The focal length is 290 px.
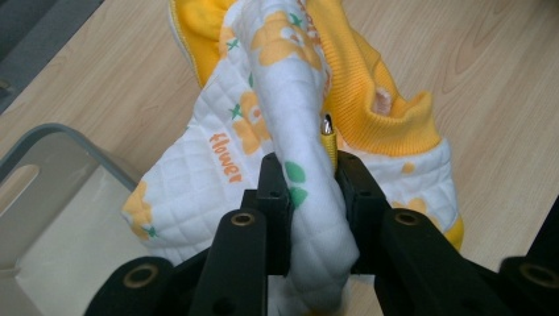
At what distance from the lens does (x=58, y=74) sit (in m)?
0.390

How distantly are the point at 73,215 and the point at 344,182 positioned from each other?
35.9cm

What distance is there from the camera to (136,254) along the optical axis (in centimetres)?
30.7

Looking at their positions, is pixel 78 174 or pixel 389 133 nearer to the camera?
pixel 389 133

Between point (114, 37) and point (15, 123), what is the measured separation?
0.570ft

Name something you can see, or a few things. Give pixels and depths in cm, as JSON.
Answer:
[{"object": "white cloth", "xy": [310, 198], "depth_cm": 7.9}, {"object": "garment", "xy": [368, 99], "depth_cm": 11.7}]

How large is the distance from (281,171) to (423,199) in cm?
6.8

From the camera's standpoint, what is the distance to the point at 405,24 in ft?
1.094

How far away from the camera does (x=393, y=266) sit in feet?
0.225

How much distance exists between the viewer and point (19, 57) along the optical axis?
1.215m

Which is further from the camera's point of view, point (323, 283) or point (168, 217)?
point (168, 217)

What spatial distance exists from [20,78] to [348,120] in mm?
1567

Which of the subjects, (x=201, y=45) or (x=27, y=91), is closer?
(x=201, y=45)

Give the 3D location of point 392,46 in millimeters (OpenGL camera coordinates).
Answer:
(130, 129, -328)

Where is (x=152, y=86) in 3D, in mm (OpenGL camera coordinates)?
(-162, 91, -362)

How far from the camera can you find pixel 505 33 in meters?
0.313

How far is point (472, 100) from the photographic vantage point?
29.9 cm

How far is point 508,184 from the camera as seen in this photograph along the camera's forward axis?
0.901 ft
